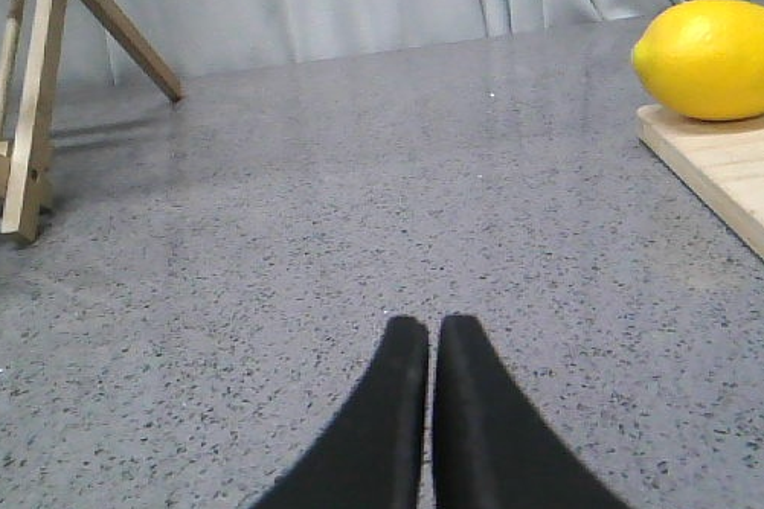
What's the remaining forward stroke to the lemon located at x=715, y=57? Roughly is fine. 26 cm.
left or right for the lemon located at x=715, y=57 Right.
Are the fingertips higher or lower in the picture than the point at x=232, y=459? Higher.
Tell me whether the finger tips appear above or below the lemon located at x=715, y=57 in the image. Below.
